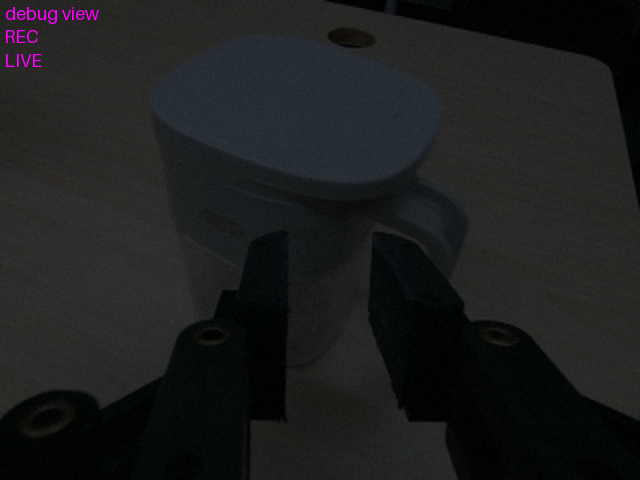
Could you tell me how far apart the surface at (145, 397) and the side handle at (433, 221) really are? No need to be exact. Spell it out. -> One hundred one millimetres
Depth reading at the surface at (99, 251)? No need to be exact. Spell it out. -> Two hundred thirty-two millimetres
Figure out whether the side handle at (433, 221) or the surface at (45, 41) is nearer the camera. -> The side handle at (433, 221)
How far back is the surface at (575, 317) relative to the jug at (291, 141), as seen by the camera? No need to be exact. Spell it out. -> One hundred twelve millimetres
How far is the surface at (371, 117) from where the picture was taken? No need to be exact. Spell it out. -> One hundred thirty-six millimetres
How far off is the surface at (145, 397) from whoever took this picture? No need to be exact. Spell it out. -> Sixty-eight millimetres
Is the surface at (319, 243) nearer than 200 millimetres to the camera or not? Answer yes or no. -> Yes
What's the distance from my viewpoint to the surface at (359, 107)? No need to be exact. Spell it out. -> One hundred thirty-nine millimetres
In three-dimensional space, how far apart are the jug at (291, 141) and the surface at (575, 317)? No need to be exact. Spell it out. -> One hundred ninety-three millimetres
